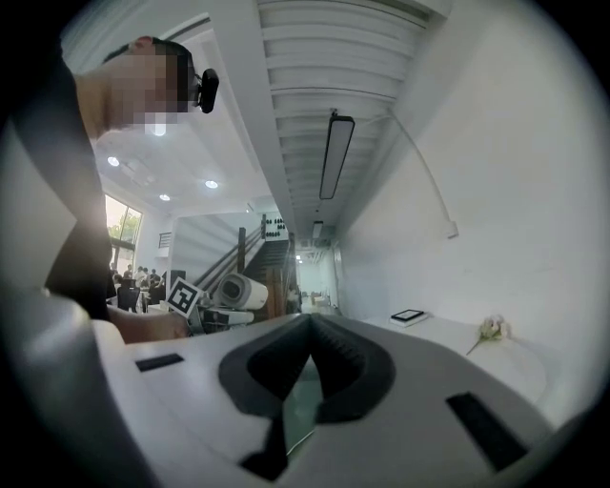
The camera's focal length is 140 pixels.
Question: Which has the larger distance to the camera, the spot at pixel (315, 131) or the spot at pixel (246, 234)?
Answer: The spot at pixel (246, 234) is the more distant one.

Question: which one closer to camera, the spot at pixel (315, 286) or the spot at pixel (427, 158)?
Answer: The spot at pixel (427, 158) is closer to the camera.

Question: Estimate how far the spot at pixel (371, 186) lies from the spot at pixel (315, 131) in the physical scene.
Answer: roughly 1.01m

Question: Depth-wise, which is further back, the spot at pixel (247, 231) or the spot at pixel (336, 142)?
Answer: Farther: the spot at pixel (247, 231)

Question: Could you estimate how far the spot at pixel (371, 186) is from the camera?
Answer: About 1.81m.

